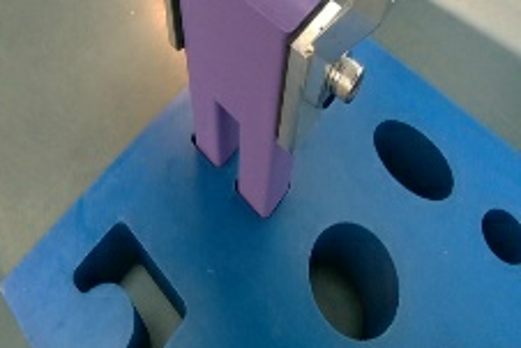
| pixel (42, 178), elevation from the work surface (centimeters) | 0.0 |
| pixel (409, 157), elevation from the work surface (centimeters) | 3.2 |
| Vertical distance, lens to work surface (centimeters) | 21.8 |
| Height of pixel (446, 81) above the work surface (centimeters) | 0.0 |
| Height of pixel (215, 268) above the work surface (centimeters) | 5.0 |
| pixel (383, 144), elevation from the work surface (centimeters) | 3.2 |
